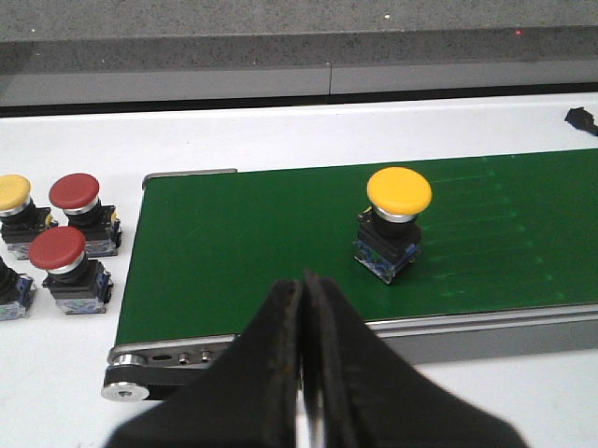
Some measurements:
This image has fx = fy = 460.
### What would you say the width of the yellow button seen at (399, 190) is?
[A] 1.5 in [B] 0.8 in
A

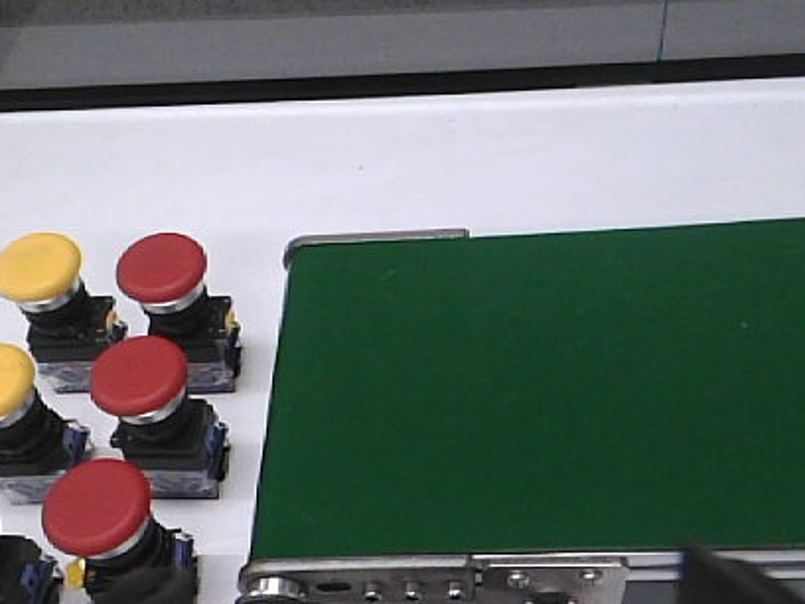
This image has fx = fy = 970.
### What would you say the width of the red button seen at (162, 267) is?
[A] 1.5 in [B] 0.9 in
A

